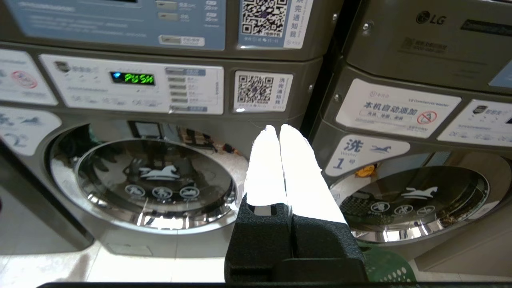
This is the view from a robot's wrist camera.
Do you know how wide the small square code sticker @ (x=262, y=88) is? Use a full sentence. -> The estimated width of the small square code sticker @ (x=262, y=88) is 98 millimetres.
closer one? the small square code sticker @ (x=262, y=88) / the green laundry basket
Use a full sentence. -> Of the small square code sticker @ (x=262, y=88) and the green laundry basket, nearest the camera position is the small square code sticker.
